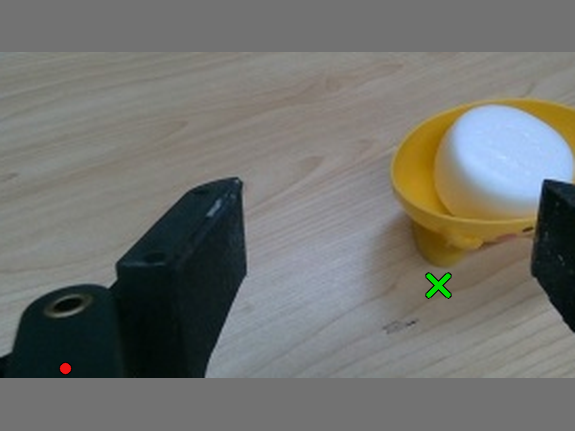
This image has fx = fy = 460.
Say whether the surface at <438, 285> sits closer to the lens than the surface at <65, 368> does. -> no
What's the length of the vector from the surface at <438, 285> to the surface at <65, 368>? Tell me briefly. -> roughly 20.9 cm
